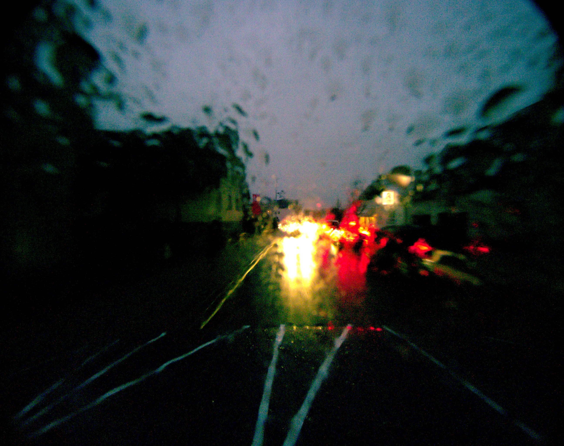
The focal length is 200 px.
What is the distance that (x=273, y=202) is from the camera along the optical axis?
6897 cm

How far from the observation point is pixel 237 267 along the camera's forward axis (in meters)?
7.24

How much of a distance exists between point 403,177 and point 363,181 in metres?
26.6

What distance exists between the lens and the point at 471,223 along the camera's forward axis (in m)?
12.0

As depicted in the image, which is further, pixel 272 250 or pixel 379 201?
pixel 379 201

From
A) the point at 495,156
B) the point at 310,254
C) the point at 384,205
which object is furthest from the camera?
the point at 384,205

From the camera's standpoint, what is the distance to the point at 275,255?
1013 centimetres

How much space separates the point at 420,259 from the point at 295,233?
19.0 meters

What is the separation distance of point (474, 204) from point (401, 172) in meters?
35.3

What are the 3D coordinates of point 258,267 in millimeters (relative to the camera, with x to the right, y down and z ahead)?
(-919, 1598, 7482)

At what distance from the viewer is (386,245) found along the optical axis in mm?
6263

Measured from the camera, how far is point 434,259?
15.1 feet

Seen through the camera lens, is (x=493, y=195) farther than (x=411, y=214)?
No

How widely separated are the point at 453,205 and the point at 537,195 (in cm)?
461

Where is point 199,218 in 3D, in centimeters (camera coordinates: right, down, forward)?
(-515, -40, 1218)

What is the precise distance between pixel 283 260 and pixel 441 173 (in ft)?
53.8

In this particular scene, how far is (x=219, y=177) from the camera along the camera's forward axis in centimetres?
1238

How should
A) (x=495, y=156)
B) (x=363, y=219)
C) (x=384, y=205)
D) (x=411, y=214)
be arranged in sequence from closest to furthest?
(x=495, y=156) < (x=411, y=214) < (x=384, y=205) < (x=363, y=219)

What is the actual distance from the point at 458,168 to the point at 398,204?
5402 mm

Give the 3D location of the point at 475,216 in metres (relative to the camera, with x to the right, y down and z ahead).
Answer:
(11.71, -0.53, 12.03)

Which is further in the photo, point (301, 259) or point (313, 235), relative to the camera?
point (313, 235)

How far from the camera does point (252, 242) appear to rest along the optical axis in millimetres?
15847

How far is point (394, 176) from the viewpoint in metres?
45.1
